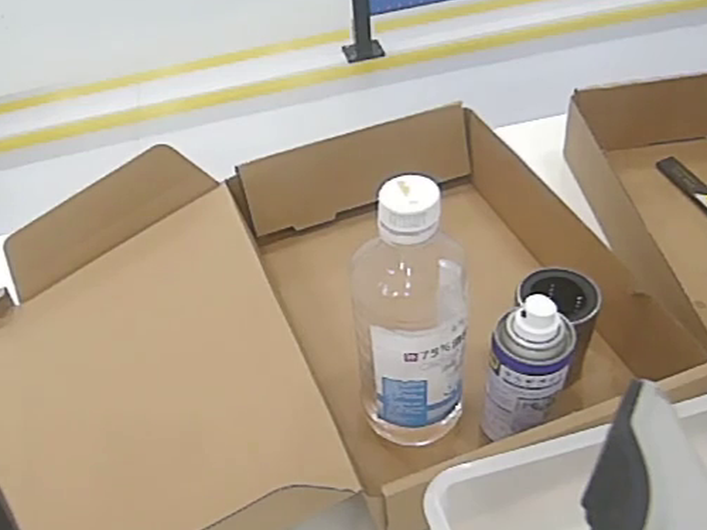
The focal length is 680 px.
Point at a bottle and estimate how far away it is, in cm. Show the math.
Position in the image: (409, 279)
Endpoints: (354, 310), (467, 310)
Size in the image = 467 - 354 = 113 px
Real size ~ 6.1 cm
Depth = focal length * real size / size in the image = 680 * 6.1 / 113 = 36.7 cm
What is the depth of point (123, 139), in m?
2.25
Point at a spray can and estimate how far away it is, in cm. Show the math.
Position in the image: (535, 341)
Endpoints: (491, 363), (568, 374)
Size in the image = sqrt((568 - 491)**2 + (374 - 363)**2) = 78 px
Real size ~ 4.2 cm
Depth = focal length * real size / size in the image = 680 * 4.2 / 78 = 36.6 cm
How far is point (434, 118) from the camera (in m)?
0.57
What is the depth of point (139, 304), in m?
0.52
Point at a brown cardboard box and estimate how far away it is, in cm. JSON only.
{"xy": [163, 409], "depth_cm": 44.6}
